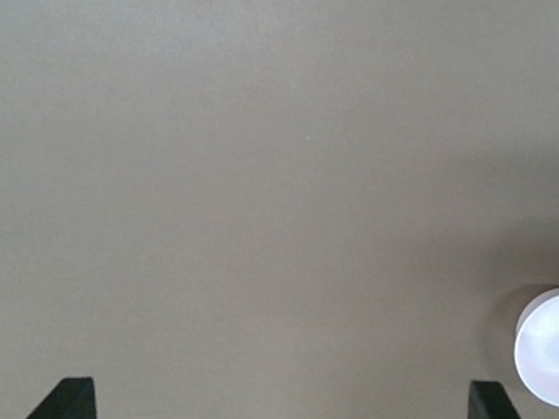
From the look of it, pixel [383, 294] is 0.644 m from the camera.
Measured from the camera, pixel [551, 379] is 0.619 m away.
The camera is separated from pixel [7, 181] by 0.673 m.
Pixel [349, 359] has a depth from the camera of 0.665 m.
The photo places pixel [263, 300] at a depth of 0.663 m.
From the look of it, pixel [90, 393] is 0.162 m from the camera.
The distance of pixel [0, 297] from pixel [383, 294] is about 0.411 m.
